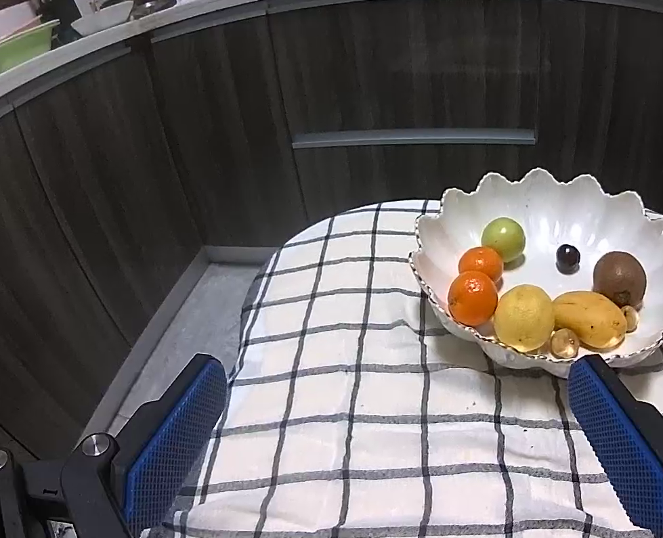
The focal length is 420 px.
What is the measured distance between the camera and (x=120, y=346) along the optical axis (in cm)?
97.3

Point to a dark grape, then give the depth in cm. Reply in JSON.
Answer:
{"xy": [568, 257], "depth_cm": 39.3}

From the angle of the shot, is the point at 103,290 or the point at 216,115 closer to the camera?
the point at 103,290

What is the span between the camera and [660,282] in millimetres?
323

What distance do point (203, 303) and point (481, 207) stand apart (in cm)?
97.7

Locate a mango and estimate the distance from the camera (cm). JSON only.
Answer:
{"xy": [590, 319], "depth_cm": 31.1}

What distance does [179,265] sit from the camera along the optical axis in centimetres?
121.8

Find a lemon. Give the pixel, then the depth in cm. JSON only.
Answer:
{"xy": [524, 318], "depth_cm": 31.4}

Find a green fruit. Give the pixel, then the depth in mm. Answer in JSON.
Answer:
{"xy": [504, 238], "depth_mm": 409}

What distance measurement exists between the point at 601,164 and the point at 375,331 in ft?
2.588

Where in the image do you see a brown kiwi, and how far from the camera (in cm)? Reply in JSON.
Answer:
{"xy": [620, 279], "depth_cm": 32.0}

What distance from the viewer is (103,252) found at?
90.7 centimetres

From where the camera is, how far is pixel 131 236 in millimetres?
1006

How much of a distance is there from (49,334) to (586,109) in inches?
50.42

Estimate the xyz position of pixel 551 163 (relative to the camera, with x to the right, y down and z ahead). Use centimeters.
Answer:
(51.6, -24.8, 86.5)

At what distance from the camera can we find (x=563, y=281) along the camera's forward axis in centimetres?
39.4

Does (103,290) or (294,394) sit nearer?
(294,394)

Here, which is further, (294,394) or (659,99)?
(659,99)

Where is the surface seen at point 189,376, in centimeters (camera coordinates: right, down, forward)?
(-3.6, 2.7, 9.8)

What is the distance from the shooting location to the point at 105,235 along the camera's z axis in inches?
35.85

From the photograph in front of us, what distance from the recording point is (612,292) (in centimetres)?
32.3

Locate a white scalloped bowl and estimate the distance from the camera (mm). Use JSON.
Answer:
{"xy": [659, 247], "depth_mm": 338}

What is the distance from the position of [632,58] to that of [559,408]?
80.8cm
